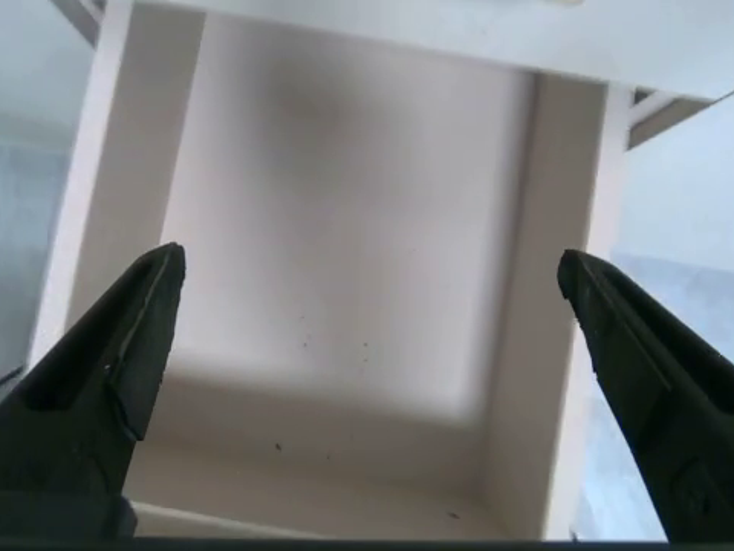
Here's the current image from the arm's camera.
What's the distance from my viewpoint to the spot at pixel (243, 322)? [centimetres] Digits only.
45

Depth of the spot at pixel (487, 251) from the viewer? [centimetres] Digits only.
47

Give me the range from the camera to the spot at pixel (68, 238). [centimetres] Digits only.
30

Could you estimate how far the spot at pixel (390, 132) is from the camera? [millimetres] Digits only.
479

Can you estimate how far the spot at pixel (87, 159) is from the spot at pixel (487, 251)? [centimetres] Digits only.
34

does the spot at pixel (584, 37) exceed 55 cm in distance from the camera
No.

